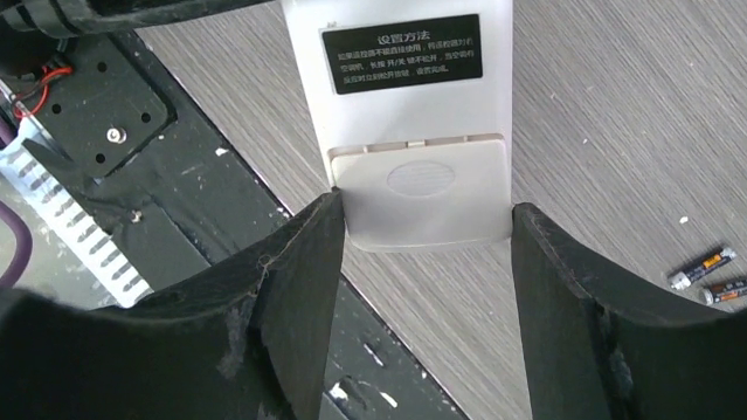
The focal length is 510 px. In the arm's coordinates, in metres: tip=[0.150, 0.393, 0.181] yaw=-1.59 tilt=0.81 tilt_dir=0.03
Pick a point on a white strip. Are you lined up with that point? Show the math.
White strip: pixel (50, 201)
Where the gripper would land if it went straight down: (427, 208)
Error right in the picture: about -0.255 m
Error up in the picture: about -0.030 m
Picture right, in the arm's axes = (cos(yaw), sin(yaw)) = (cos(-1.59), sin(-1.59)) = (-0.019, -1.000)
Picture up, in the arm's axes = (-sin(yaw), cos(yaw)) = (1.000, -0.019)
Move = error right * picture right + error up * picture up = -0.255 * (-0.019, -1.000) + (-0.030) * (1.000, -0.019) = (-0.025, 0.256) m
Target = tip + move = (0.150, 0.393) + (-0.025, 0.256) = (0.125, 0.649) m
Length of the move = sqrt((-0.025)^2 + 0.256^2) = 0.257 m
Lined up (within 0.02 m)? 0.257 >= 0.02, so no
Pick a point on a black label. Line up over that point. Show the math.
Black label: pixel (415, 53)
Where the gripper would land if it went straight down: (427, 208)
Error right in the picture: about -0.001 m
Error up in the picture: about 0.042 m
Picture right, in the arm's axes = (cos(yaw), sin(yaw)) = (cos(-1.59), sin(-1.59)) = (-0.019, -1.000)
Picture up, in the arm's axes = (-sin(yaw), cos(yaw)) = (1.000, -0.019)
Move = error right * picture right + error up * picture up = -0.001 * (-0.019, -1.000) + 0.042 * (1.000, -0.019) = (0.042, 0.000) m
Target = tip + move = (0.150, 0.393) + (0.042, 0.000) = (0.192, 0.393) m
Length of the move = sqrt(0.042^2 + 0.000^2) = 0.042 m
Lined up to begin with (within 0.02 m)? 0.042 >= 0.02, so no
